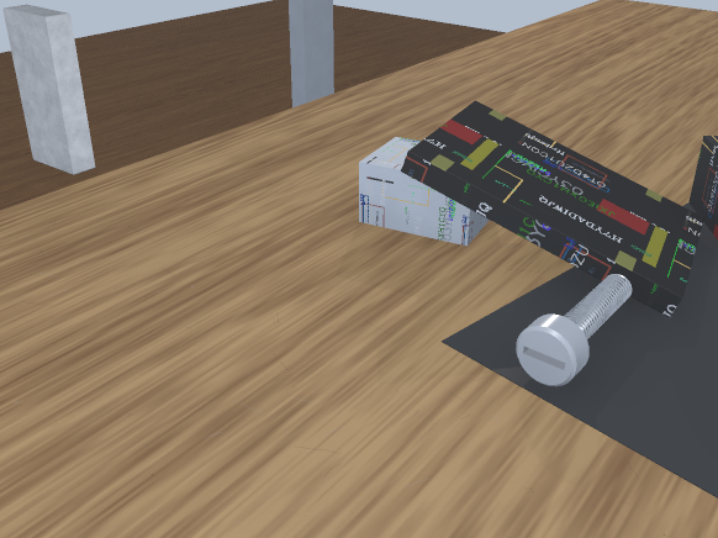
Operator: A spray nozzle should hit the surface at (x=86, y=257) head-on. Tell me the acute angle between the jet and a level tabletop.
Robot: 90°
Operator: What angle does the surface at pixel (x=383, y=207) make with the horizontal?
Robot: 90°
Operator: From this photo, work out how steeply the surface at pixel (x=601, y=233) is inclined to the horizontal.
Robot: 18°
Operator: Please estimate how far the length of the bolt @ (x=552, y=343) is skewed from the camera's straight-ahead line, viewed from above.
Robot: 40°
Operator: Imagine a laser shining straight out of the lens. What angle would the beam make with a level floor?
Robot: 29°
